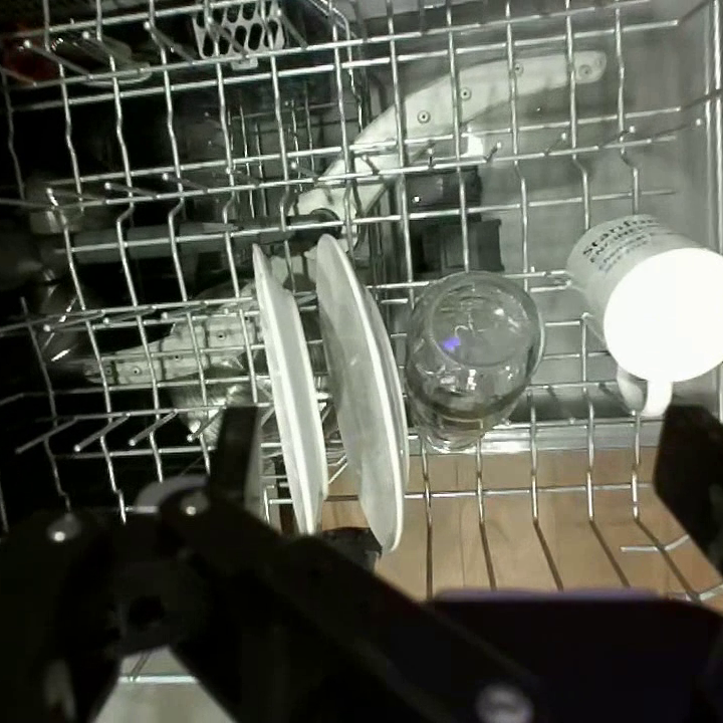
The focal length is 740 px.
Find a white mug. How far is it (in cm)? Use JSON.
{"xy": [669, 310], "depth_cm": 41.9}
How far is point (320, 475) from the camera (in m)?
0.422
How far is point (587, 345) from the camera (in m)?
0.535
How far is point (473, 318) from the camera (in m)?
0.405
